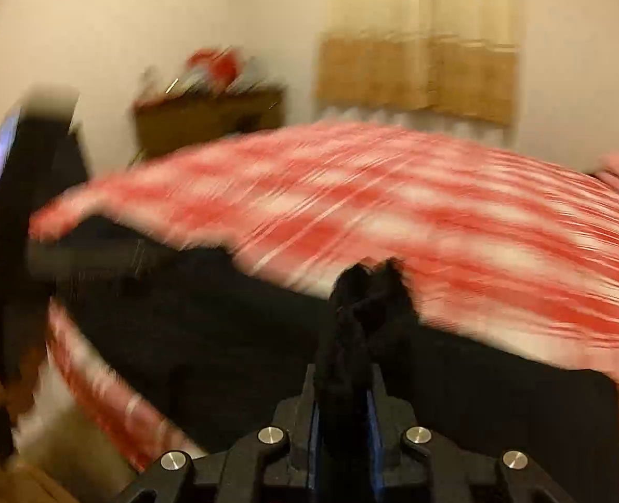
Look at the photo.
Of the surface at (x=298, y=431) and the black pants located at (x=362, y=306), the one in front from the camera's view is the surface at (x=298, y=431).
Of the surface at (x=101, y=201) and the surface at (x=402, y=245), the one in front from the camera's view is the surface at (x=402, y=245).
Of the surface at (x=348, y=187) and the surface at (x=524, y=420), the one in front from the camera's view is the surface at (x=524, y=420).
Of the surface at (x=451, y=236) and the surface at (x=569, y=82), the one in front from the camera's view is the surface at (x=451, y=236).
The surface at (x=402, y=245) lies at a distance from the black pants located at (x=362, y=306) of about 21.0cm.
